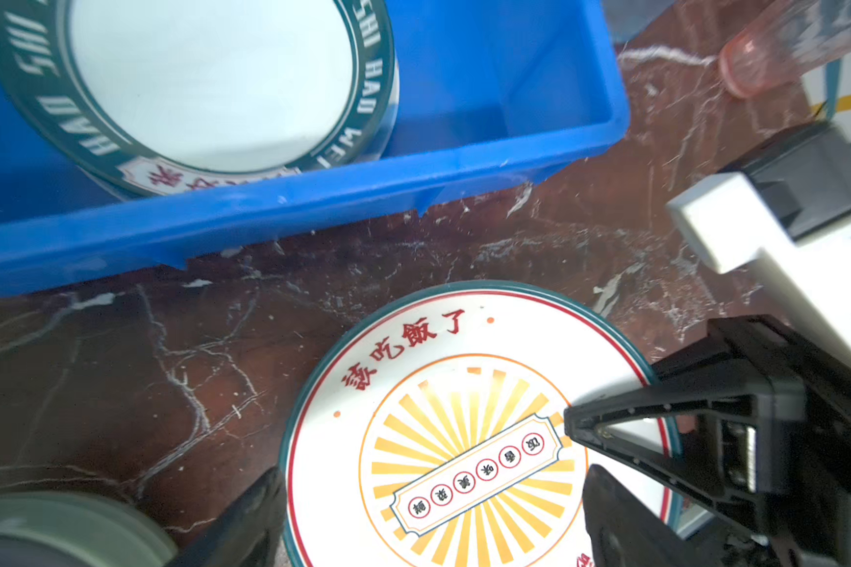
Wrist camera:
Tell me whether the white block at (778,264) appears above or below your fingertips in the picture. above
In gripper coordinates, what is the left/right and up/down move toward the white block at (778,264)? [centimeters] right: 12.2; up: 4.4
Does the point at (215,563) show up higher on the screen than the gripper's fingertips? no
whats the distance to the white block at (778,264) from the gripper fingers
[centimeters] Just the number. 13.7
